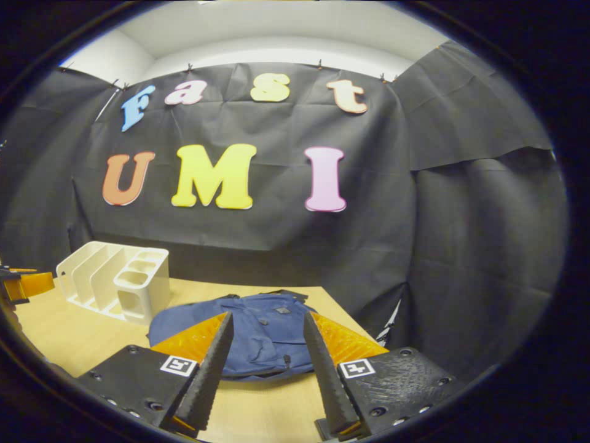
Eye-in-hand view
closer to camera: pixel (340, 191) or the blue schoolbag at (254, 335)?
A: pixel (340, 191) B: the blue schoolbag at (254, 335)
B: the blue schoolbag at (254, 335)
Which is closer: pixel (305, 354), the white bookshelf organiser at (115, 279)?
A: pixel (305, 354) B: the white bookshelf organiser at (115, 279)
A: pixel (305, 354)
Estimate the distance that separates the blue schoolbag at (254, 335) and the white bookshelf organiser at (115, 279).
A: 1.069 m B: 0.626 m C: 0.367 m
C: 0.367 m
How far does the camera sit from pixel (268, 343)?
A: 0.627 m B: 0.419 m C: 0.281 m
C: 0.281 m
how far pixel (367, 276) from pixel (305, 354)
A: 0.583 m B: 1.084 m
A: 0.583 m
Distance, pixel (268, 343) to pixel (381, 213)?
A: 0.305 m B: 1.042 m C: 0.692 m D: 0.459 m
C: 0.692 m
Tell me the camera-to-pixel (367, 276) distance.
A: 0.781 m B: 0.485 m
A: 0.781 m
